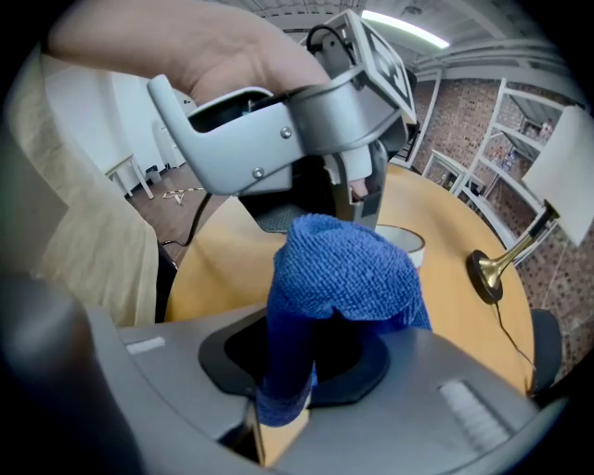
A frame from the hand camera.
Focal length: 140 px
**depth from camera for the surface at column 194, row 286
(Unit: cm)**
16.2 cm

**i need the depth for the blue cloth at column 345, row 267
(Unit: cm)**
6.3 cm

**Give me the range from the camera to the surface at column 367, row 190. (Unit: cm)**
8.1 cm

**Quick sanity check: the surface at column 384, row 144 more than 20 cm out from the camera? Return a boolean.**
false

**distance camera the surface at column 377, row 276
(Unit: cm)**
6.2 cm

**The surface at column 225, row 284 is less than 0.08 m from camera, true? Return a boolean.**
false

